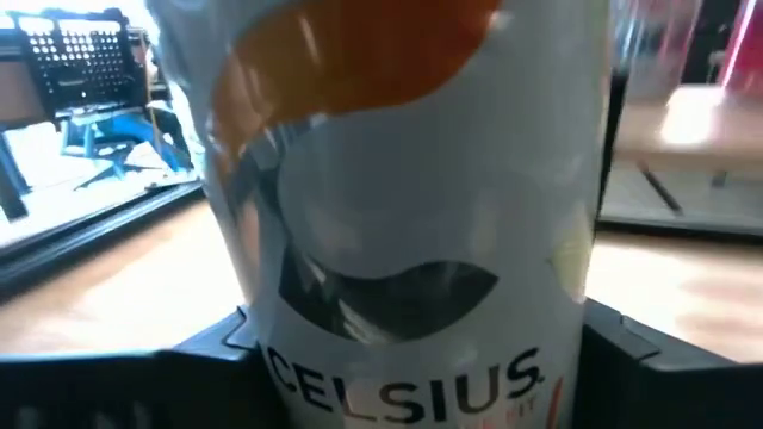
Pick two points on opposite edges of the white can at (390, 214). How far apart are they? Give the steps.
Actual size ~ 5.8 cm
Endpoints: (217, 214), (594, 214)
Apparent size = 594 - 217 = 377 px
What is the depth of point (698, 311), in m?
0.28
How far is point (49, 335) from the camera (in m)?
0.28
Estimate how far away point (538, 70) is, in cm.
4.5
